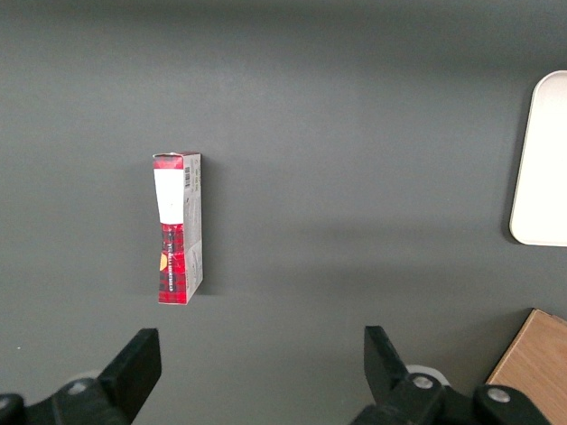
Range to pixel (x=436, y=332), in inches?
23.1 inches

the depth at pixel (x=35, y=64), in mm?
508 millimeters

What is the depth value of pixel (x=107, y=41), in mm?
502 millimeters

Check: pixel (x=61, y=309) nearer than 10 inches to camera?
No

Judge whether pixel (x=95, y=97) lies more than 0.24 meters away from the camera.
Yes

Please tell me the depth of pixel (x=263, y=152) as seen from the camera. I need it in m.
0.532 meters

